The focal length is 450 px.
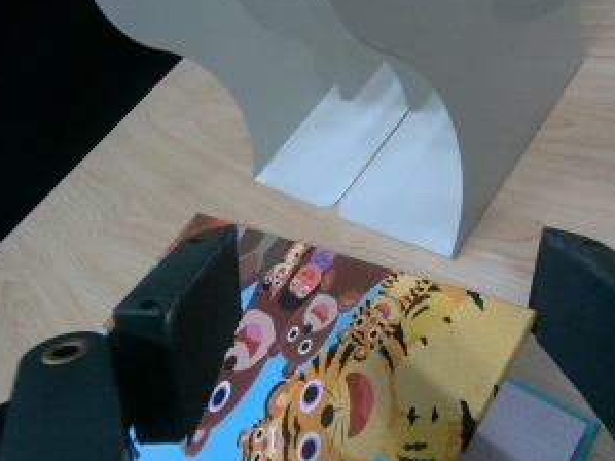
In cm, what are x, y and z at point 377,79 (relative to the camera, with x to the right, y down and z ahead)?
(5.1, -10.9, 32.0)

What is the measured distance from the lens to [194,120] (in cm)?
45.7

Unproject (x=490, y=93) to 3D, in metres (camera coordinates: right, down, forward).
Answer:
(0.076, -0.057, 0.180)

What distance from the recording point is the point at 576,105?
0.706 ft

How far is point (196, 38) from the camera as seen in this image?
0.910ft

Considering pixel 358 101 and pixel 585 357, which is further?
pixel 358 101

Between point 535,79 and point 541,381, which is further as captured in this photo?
point 535,79

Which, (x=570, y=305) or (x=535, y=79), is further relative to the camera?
(x=535, y=79)

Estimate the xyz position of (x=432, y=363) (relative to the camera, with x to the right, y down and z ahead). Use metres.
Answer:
(0.029, 0.031, 0.101)

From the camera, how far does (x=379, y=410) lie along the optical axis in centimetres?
10.4

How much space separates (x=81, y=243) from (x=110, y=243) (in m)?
0.049

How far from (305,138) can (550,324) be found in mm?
254

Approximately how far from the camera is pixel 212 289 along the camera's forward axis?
0.295 feet

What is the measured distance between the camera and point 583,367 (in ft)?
0.261

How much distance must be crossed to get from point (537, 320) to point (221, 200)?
0.886ft

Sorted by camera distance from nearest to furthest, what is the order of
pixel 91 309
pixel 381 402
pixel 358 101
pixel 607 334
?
pixel 607 334 → pixel 381 402 → pixel 358 101 → pixel 91 309

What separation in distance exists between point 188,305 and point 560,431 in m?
0.133

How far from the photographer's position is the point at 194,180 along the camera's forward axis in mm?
379

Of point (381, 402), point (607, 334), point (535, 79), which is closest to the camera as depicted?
point (607, 334)

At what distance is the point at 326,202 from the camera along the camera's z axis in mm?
272

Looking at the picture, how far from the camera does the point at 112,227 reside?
1.337 feet

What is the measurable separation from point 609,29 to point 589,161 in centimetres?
9.7
